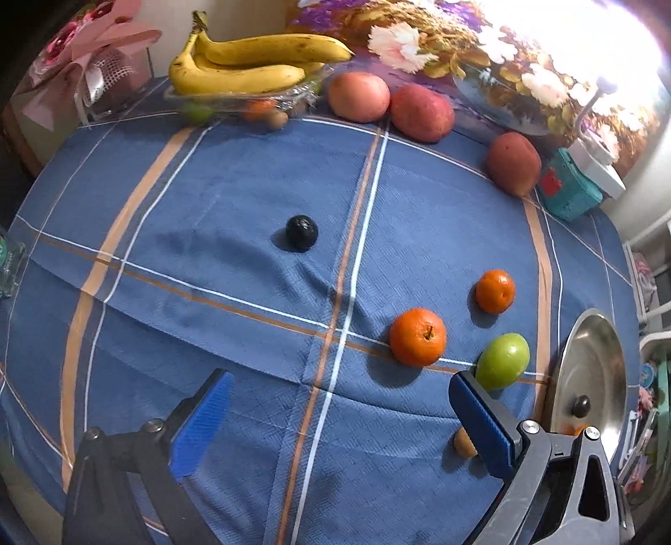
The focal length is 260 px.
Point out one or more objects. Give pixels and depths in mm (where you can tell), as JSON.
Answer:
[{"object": "glass dish", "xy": [248, 103]}, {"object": "green fruit", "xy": [502, 361], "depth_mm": 156}]

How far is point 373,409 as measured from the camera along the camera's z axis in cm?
16.3

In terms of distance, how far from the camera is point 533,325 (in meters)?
0.200

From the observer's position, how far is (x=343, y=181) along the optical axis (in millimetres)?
218

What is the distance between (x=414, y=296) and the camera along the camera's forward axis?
0.193 m

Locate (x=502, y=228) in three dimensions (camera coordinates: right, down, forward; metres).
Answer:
(0.174, -0.071, 0.229)

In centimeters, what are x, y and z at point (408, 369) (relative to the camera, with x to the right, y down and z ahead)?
(5.0, 5.3, 17.5)

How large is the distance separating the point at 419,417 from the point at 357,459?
5.3 cm

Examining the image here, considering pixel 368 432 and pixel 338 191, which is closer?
pixel 368 432

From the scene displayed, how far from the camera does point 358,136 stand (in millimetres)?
242

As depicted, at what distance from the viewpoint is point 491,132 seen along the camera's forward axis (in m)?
0.267

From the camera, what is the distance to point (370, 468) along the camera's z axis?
149 millimetres

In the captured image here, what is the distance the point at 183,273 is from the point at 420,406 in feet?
0.667

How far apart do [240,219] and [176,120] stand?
0.217m

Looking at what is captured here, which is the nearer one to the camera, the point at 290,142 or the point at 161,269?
the point at 161,269

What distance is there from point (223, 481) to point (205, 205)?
22.0cm

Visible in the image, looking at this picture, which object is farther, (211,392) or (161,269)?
(161,269)

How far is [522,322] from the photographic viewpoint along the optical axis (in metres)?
0.199
